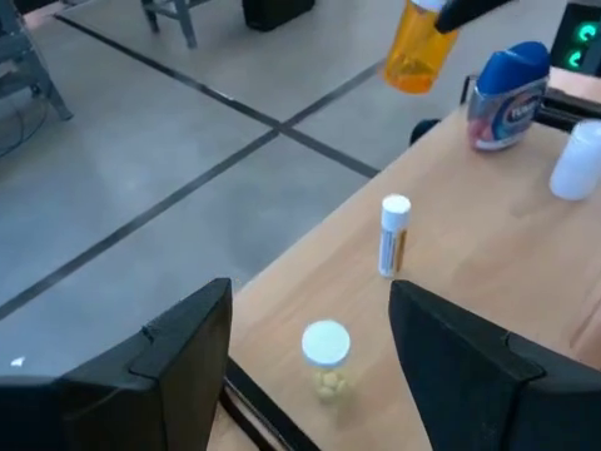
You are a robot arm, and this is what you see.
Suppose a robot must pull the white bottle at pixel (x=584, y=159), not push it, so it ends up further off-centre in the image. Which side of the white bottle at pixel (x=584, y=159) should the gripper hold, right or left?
right
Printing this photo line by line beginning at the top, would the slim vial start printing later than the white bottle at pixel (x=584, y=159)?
yes
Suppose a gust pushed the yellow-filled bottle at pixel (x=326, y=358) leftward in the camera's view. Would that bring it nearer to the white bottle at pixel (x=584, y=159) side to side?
no
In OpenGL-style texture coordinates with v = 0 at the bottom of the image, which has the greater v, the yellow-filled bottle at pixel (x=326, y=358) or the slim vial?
the slim vial
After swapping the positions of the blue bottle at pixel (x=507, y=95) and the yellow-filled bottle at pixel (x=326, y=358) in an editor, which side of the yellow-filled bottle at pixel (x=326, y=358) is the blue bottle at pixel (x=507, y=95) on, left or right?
left
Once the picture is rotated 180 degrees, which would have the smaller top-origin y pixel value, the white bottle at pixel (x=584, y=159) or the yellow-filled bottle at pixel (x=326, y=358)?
the yellow-filled bottle
